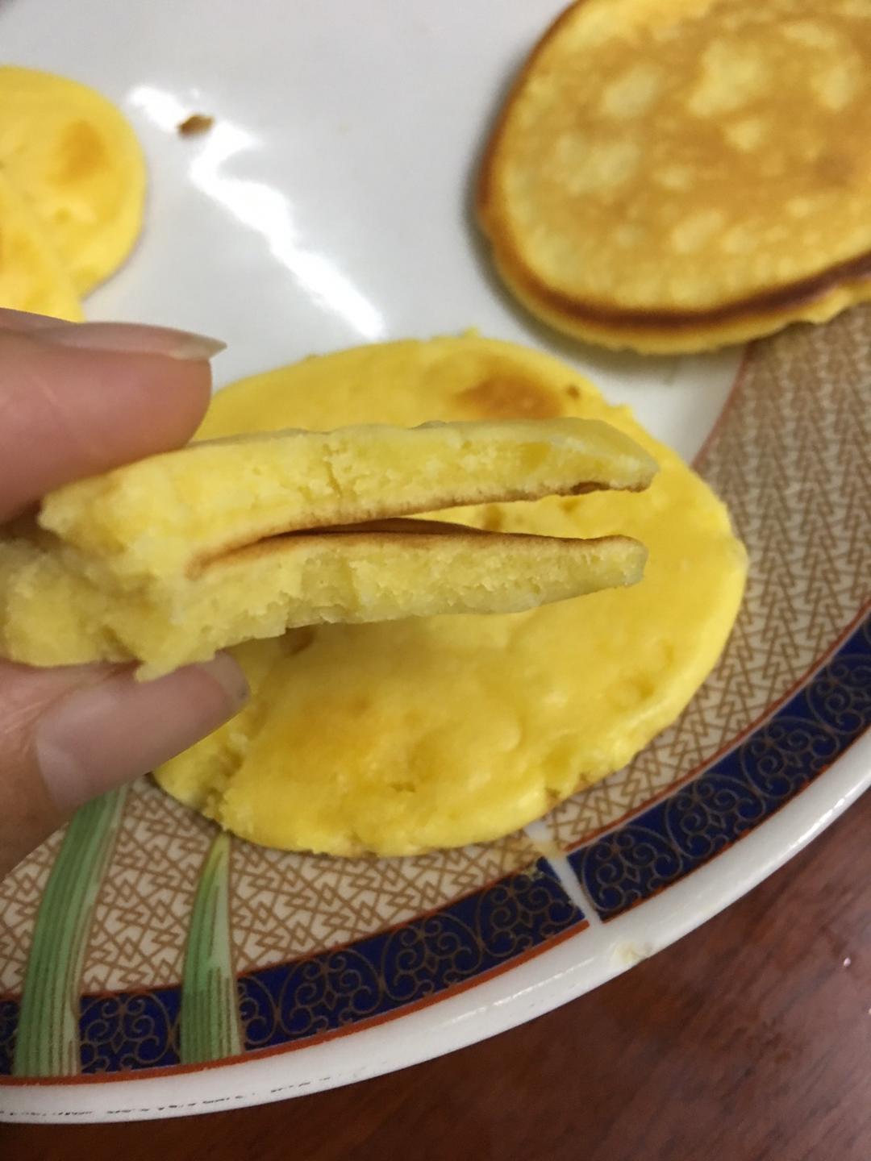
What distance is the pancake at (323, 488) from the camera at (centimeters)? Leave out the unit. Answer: 13.1
